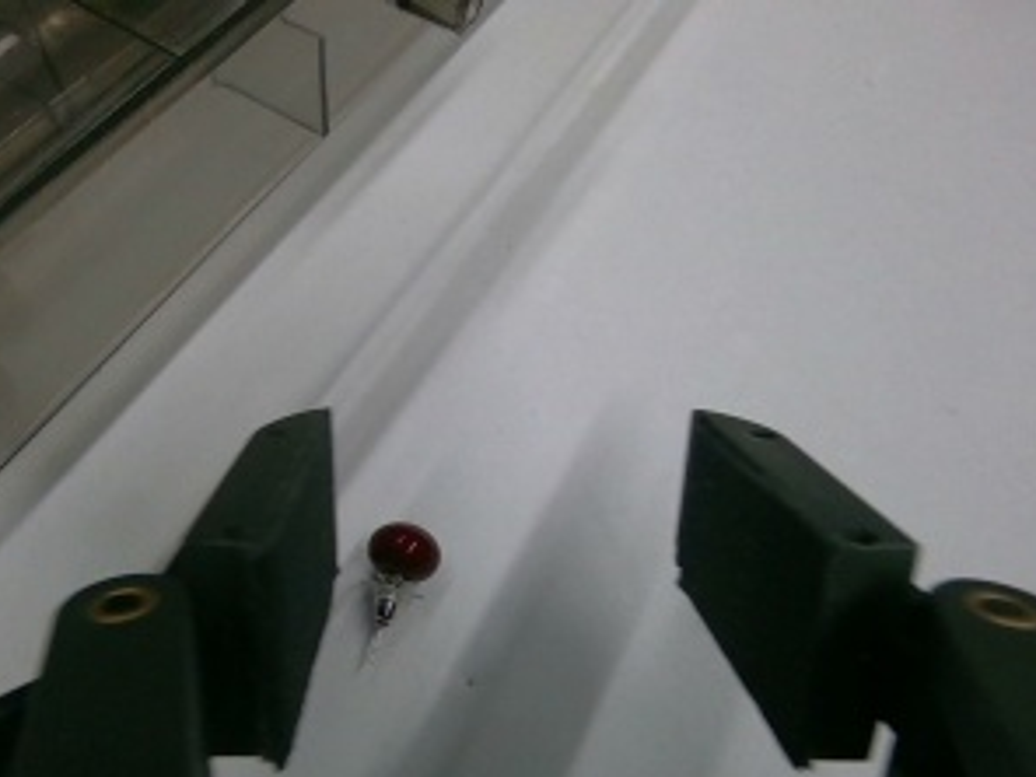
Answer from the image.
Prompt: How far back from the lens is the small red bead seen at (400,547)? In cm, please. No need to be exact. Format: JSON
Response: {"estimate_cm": 12}

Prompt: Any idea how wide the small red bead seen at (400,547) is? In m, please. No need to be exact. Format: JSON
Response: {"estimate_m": 0.01}

